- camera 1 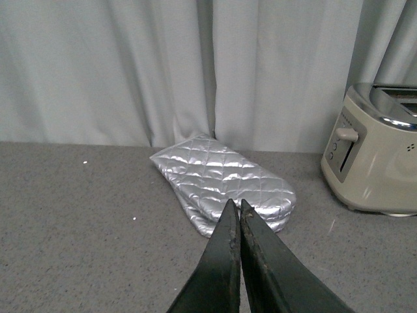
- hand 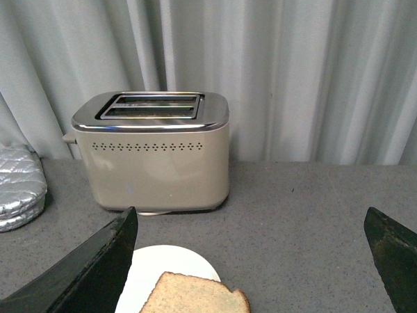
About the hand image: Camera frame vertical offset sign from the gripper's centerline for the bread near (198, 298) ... Down.
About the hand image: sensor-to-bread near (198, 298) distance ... 34.0 centimeters.
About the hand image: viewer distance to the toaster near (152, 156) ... 42.9 centimeters.
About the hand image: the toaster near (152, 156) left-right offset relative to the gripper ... 11.8 centimeters to the left.
